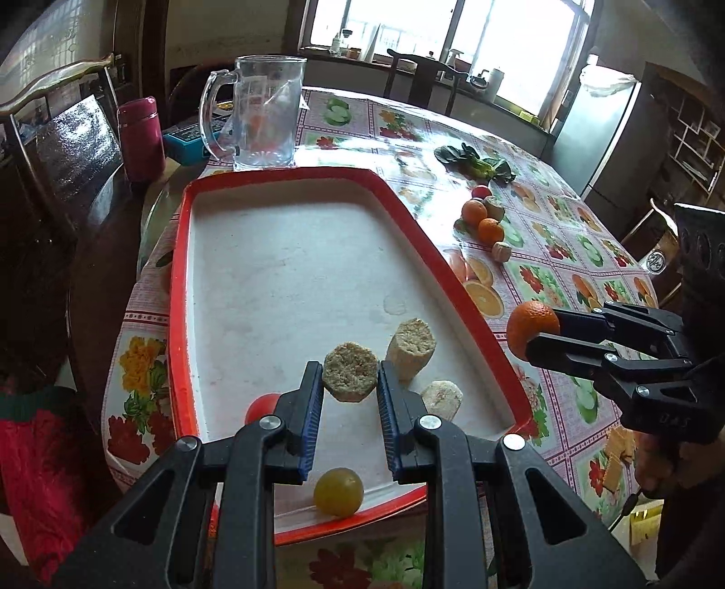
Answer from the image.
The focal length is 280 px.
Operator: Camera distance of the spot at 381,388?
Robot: Roughly 103 mm
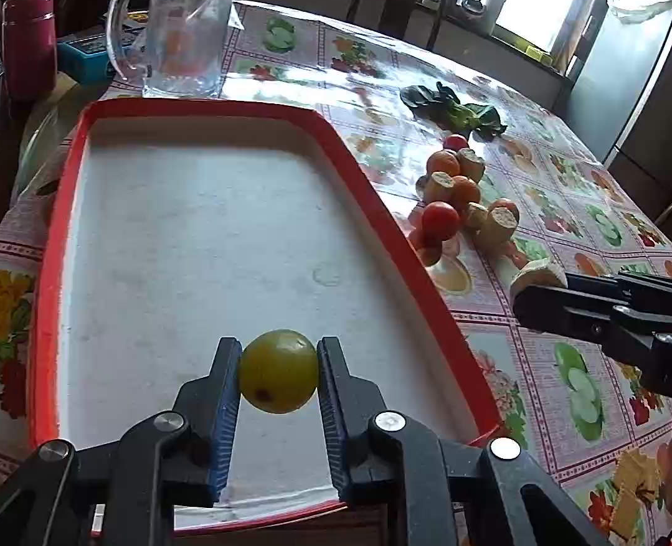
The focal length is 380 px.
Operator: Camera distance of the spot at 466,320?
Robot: Roughly 256 mm
